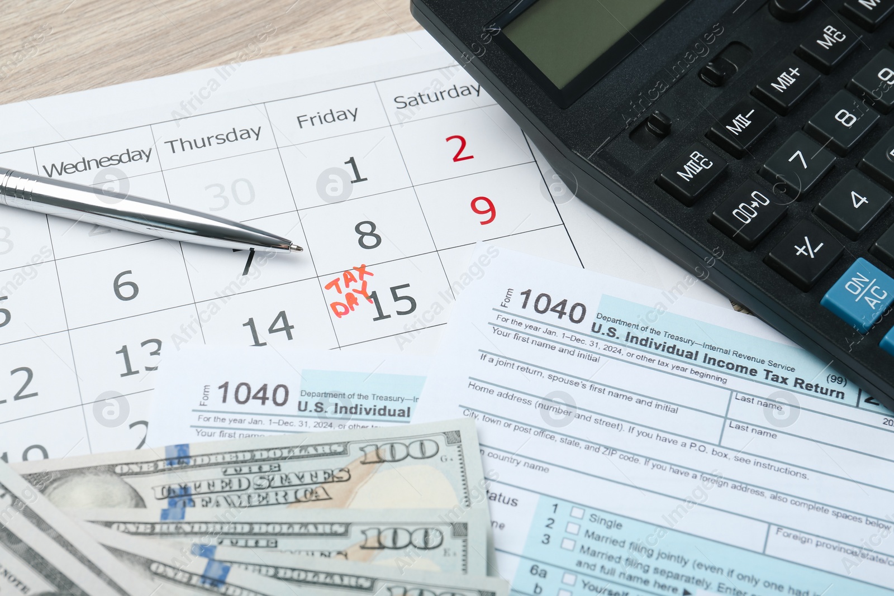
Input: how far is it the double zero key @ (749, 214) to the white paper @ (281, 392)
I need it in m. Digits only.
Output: 0.137
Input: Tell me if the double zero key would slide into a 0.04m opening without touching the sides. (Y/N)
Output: Y
